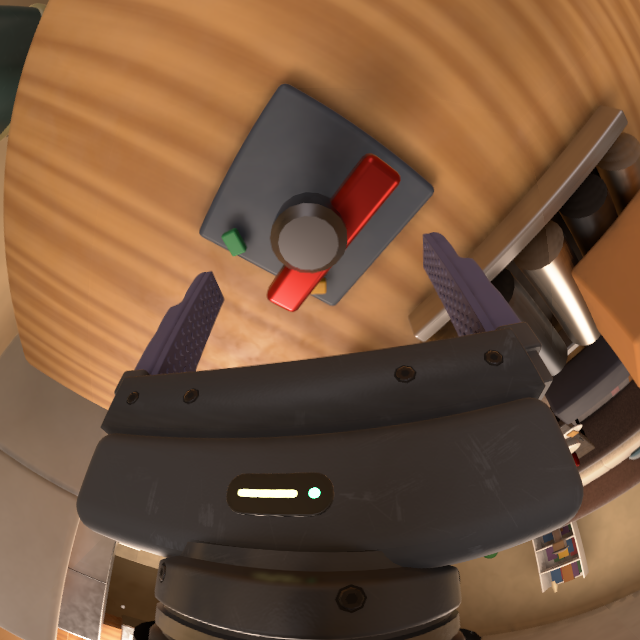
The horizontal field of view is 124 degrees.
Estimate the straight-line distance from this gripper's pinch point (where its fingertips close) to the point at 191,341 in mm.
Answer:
72

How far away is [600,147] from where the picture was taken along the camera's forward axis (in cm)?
14.4

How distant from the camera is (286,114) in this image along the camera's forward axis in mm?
177

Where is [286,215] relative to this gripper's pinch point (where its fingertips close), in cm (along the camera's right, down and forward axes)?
(-1.8, -3.3, 1.3)

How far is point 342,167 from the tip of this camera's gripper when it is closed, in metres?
0.105

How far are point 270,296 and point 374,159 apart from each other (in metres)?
0.121

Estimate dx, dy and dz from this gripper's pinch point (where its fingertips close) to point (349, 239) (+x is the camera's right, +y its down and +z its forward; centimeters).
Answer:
(2.1, -2.5, 3.7)

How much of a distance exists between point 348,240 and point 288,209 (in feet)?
0.151

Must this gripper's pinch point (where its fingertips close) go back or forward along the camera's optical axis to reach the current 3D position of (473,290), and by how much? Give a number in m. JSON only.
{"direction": "back", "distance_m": 0.055}

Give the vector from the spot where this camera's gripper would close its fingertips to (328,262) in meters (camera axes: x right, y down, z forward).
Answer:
(0.007, -0.008, 0.030)

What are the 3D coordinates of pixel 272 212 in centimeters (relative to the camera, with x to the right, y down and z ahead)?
(-3.9, -8.8, 22.8)

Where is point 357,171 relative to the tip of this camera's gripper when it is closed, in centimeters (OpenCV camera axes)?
(2.4, -6.1, 1.0)

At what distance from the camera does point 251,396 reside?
0.063 metres

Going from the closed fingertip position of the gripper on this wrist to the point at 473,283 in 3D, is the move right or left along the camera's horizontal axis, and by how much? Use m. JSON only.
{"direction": "right", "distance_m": 0.058}

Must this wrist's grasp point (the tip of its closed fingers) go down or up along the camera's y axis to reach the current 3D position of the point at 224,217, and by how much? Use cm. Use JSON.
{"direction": "up", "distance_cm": 5.9}

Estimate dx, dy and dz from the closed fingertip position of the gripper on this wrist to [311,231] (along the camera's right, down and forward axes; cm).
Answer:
(-0.3, -2.4, 1.6)

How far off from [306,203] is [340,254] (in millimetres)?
38

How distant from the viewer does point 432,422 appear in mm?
50

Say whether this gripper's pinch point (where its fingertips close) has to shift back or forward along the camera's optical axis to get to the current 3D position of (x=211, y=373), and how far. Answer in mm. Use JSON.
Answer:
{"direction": "back", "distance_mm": 79}

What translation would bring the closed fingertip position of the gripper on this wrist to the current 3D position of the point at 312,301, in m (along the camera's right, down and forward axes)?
(-0.006, 0.009, 0.152)
